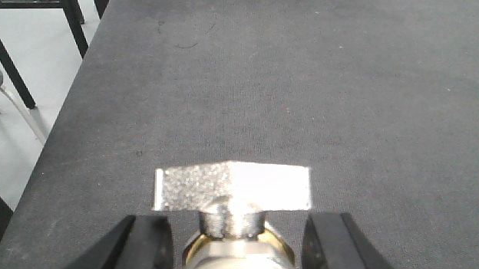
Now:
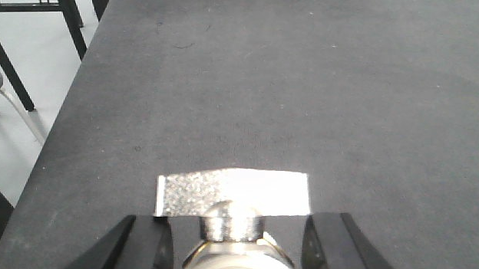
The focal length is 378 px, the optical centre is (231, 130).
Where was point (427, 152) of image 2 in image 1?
[438, 159]
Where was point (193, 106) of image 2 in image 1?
[197, 109]
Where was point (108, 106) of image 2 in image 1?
[109, 109]
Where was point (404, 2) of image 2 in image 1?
[413, 2]
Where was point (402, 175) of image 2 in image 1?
[413, 184]
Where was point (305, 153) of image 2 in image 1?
[312, 160]
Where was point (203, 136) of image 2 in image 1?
[207, 141]
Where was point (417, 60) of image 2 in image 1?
[426, 62]
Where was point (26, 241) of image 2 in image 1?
[24, 251]
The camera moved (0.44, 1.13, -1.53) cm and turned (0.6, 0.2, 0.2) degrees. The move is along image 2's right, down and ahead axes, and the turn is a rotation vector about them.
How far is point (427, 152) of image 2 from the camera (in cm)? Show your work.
In image 1: (438, 159)
Lens distortion: small
Corrected for the turn = (438, 159) rotated by (-0.6, -0.2, -0.2) degrees = (437, 162)
Shift in x = 437 - 427 = 10 px
Pixels from centre = 437 - 231 = 206 px
Depth = (focal length * move right - pixels from centre * move ahead) / shift = (378 * 0.44 - 206 * (-1.53)) / 10 = (166.32 - (-315.18)) / 10 = 481.5 / 10 = 48.1 cm
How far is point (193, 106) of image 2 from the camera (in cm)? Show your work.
In image 1: (197, 109)
Lens distortion: small
Corrected for the turn = (197, 109) rotated by (-0.6, -0.2, -0.2) degrees = (196, 113)
Shift in y = 113 - 106 = 7 px, too small to triangulate
Depth: about 56.3 cm
